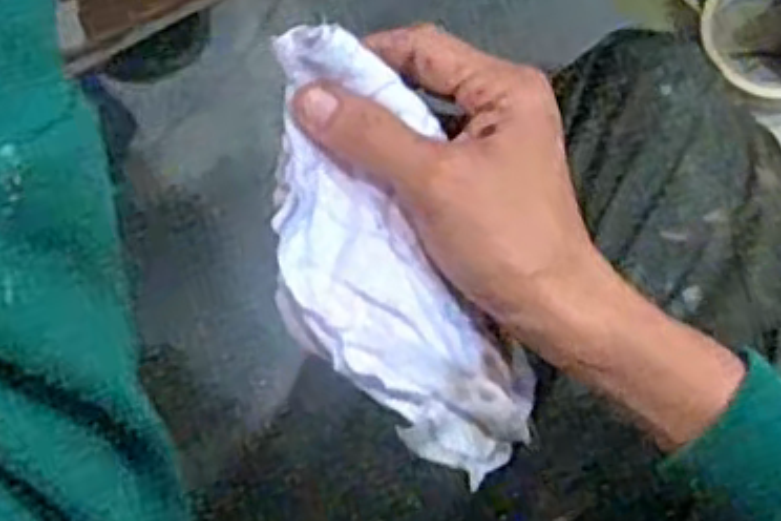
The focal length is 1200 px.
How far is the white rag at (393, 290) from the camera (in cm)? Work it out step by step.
Edge pixels: (307, 26), (473, 487)
Actual size ≈ 18.0 cm
Size in the image = √((473 − 307)² + (487 − 26)²) = 490 px
Distance from the camera = focal length × actual size ÷ size in the image = 1200 × 18.0 ÷ 490 = 44.1 cm
